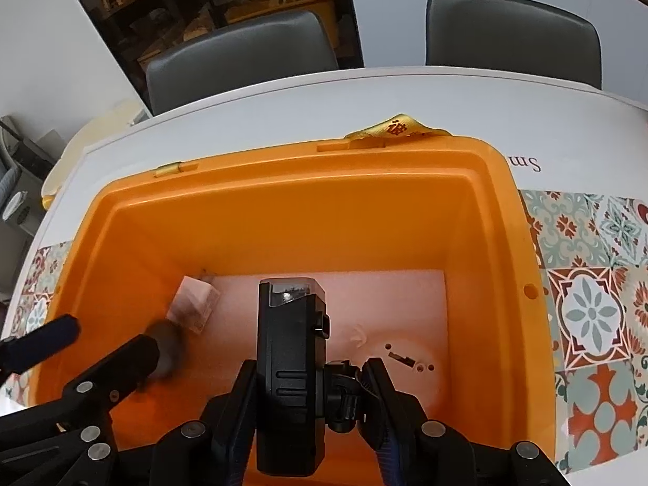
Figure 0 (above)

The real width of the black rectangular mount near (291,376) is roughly 2.2 cm.
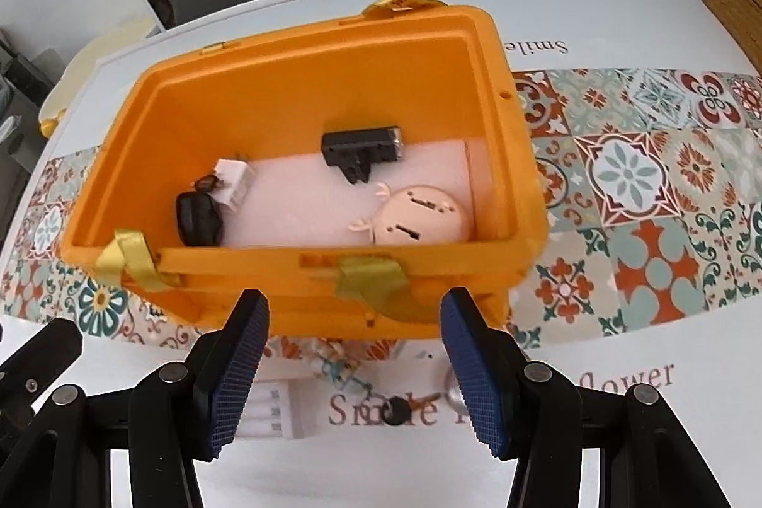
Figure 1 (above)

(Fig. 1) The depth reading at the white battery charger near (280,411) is 25.9 cm.
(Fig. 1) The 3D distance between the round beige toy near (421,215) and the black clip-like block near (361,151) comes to 8.7 cm.
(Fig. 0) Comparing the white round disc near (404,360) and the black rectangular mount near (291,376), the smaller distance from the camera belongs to the black rectangular mount.
